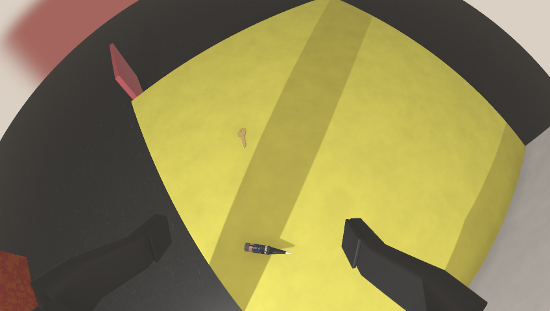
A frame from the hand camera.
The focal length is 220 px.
Q1. How far back from the lens is the spot at pixel (x=191, y=66)?
A1. Approximately 646 mm.

Q2. So how far away from us is the key near (x=242, y=136) in this picture?
A2. Depth: 503 mm.

Q3. How far off is the marker near (x=263, y=249) from whoever took this picture?
A3. It's 378 mm away.

Q4. Which object lies further away from the lens, the spot at pixel (x=299, y=122) or the spot at pixel (x=261, y=297)?
A4. It would be the spot at pixel (x=299, y=122).

